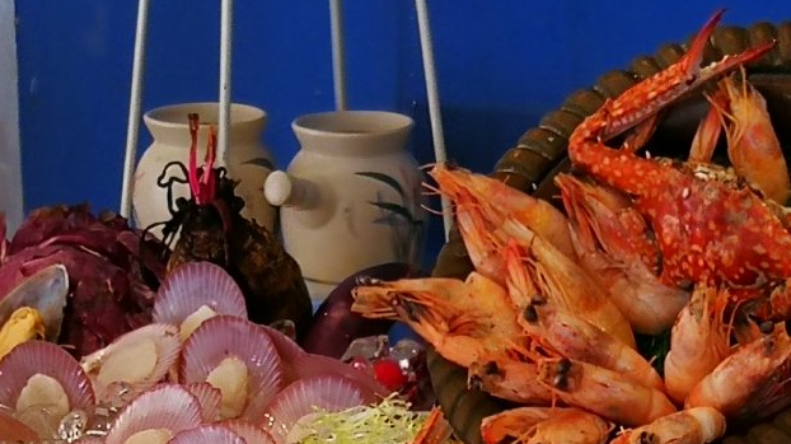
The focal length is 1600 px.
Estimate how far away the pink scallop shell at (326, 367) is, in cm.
140.5
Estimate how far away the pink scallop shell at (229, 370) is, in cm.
137.2
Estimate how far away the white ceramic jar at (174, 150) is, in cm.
261.1
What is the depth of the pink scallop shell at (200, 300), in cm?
147.0
